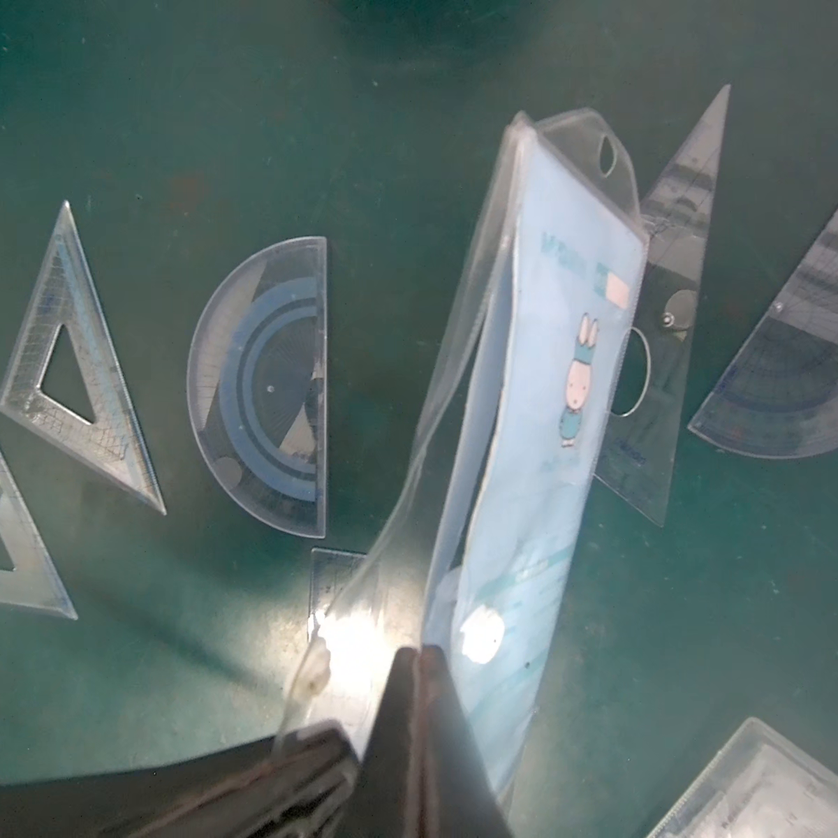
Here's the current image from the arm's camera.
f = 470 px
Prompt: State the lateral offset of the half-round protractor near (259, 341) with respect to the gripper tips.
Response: left: 6.1 centimetres

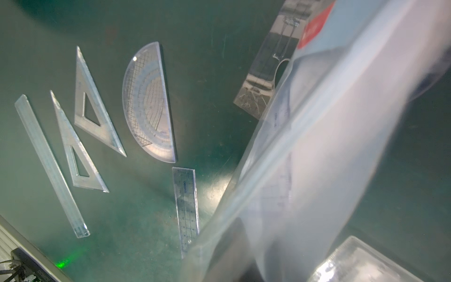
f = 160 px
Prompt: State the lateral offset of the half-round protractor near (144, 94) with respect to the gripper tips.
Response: left: 8.8 centimetres

